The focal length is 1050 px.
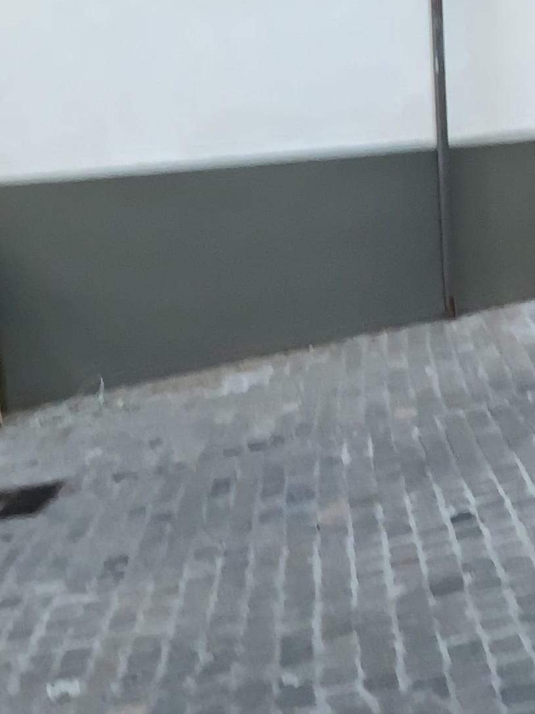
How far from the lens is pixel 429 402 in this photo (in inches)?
182

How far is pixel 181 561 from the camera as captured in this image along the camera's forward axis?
360cm

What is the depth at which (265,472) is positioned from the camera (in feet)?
14.1

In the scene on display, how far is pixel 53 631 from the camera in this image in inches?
131

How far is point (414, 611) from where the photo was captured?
2895mm

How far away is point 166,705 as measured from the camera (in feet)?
9.02

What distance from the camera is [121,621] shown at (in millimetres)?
3274
